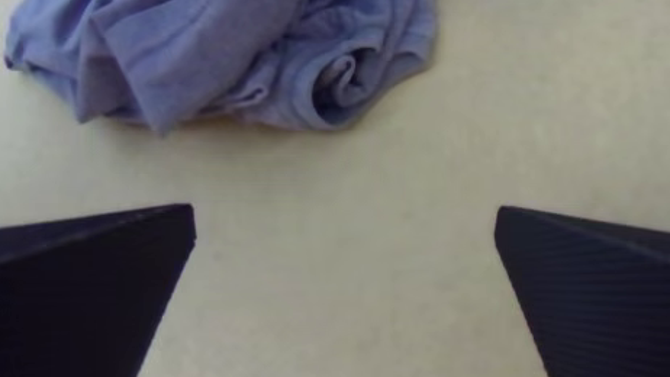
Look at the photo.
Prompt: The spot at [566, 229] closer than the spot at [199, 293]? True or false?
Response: True

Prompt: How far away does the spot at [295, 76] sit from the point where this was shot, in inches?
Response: 9.5 inches

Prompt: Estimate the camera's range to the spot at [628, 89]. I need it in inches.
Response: 9.6 inches

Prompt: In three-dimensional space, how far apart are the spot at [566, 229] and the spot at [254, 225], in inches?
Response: 7.6 inches

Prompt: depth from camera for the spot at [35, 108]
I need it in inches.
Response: 12.3 inches

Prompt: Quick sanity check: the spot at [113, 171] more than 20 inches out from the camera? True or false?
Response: False

